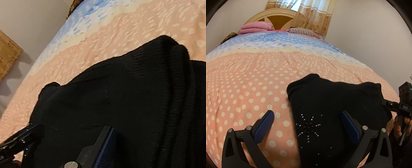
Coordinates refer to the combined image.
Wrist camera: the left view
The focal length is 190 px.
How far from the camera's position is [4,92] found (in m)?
1.75

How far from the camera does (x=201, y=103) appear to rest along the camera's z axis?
10.8cm

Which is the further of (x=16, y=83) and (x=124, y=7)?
(x=16, y=83)

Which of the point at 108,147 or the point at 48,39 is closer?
the point at 108,147

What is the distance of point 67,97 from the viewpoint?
208 mm

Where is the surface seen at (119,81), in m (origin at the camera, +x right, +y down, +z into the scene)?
(0.013, -0.002, 0.153)

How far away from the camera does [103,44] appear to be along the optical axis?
382mm

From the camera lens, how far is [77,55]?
1.610ft

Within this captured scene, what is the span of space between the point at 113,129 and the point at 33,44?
2.17m

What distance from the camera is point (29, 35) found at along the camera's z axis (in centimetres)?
203.6

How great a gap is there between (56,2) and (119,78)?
2571 mm

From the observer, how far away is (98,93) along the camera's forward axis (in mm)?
170

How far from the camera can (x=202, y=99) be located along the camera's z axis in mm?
109

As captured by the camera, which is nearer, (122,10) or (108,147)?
(108,147)

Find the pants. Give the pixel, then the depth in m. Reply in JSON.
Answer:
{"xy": [131, 90], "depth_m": 0.139}

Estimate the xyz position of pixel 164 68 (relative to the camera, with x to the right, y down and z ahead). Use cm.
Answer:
(4.2, -1.1, 12.4)

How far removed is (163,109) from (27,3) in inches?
94.96

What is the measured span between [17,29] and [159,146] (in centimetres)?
220.6
